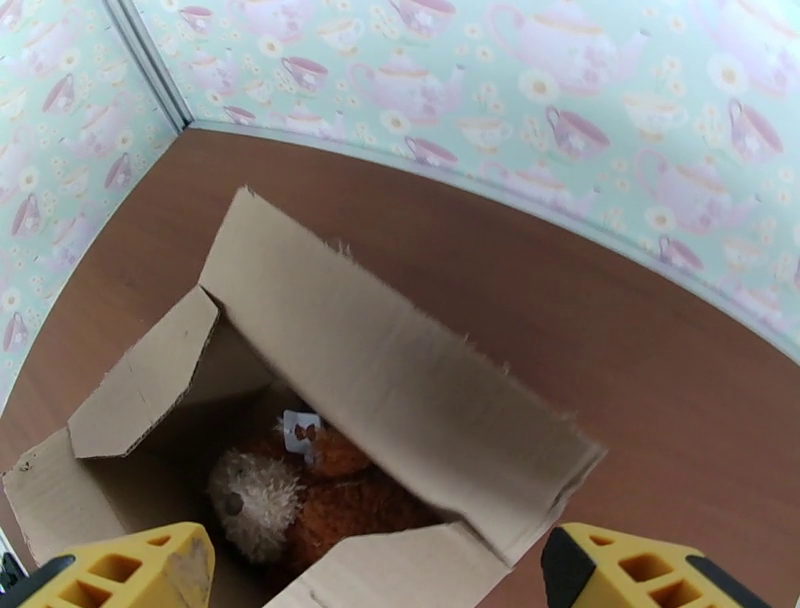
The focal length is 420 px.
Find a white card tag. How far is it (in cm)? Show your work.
Pixel: (301, 425)
Edge pixels: (297, 453), (303, 413)
Size in pixels = sqrt((303 - 297)^2 + (453 - 413)^2) = 40 px
Real size: about 2.9 cm
Depth = focal length * real size / size in pixels = 420 * 2.9 / 40 = 30.4 cm
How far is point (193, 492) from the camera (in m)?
0.320
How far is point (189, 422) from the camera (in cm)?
30.9
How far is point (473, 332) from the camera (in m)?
0.376
